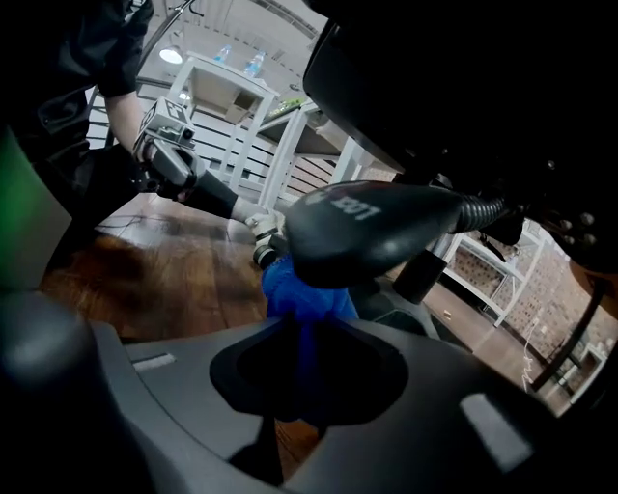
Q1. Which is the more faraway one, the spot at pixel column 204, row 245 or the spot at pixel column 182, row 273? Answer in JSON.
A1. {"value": "spot at pixel column 204, row 245"}

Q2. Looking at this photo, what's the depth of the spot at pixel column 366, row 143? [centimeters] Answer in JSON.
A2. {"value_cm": 29.4}

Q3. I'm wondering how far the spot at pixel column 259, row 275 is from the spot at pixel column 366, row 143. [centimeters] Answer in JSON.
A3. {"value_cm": 42.4}

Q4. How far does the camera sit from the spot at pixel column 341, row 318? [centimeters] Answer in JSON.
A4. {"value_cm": 8.9}

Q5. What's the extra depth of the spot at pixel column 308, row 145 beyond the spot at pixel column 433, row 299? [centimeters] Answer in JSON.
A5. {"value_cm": 69.2}

